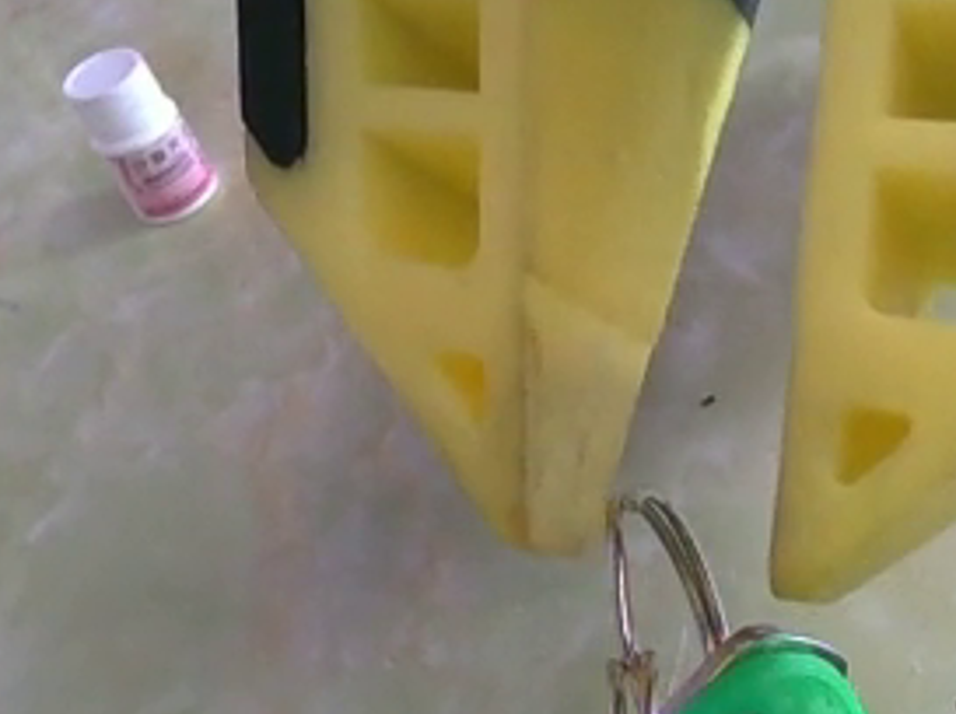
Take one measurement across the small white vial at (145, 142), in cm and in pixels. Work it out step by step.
Actual size ≈ 5.5 cm
Endpoints: (92, 58), (189, 212)
Apparent size = √((189 − 92)² + (212 − 58)²) = 182 px
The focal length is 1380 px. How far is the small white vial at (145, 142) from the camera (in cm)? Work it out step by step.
Distance from the camera = focal length × actual size ÷ apparent size = 1380 × 5.5 ÷ 182 = 41.7 cm
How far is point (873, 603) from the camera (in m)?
0.28
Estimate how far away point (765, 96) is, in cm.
40.7
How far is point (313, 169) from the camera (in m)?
0.11
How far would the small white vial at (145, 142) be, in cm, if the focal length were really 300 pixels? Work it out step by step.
Distance from the camera = focal length × actual size ÷ apparent size = 300 × 5.5 ÷ 182 = 9.1 cm
